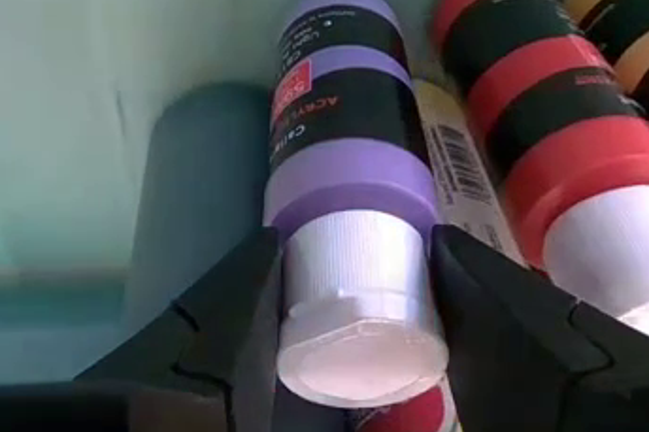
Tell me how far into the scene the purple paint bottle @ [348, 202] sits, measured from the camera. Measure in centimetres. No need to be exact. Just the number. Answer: 10
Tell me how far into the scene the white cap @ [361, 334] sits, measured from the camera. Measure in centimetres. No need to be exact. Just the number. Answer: 9
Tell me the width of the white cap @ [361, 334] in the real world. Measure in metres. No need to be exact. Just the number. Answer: 0.02
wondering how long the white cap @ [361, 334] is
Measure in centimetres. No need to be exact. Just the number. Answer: 3
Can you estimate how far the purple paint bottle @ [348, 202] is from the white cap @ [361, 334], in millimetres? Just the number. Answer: 23
